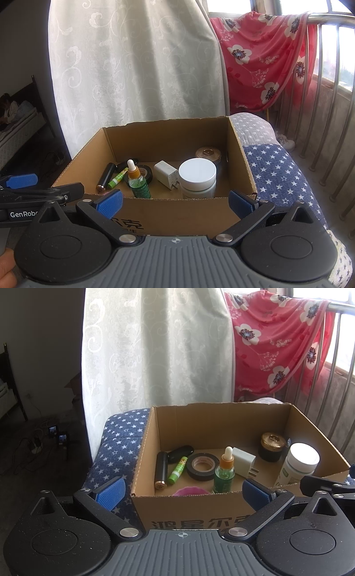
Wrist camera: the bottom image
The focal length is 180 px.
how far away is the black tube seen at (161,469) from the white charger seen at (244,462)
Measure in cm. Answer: Estimated: 15.1cm.
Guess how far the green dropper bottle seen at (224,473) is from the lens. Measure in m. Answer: Roughly 0.266m.
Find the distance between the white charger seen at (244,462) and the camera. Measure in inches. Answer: About 12.3in.
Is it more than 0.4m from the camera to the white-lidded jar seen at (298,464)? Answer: Nope
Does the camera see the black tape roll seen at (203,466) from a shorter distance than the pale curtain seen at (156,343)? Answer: Yep
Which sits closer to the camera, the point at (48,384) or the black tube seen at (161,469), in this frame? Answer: The black tube seen at (161,469) is in front.
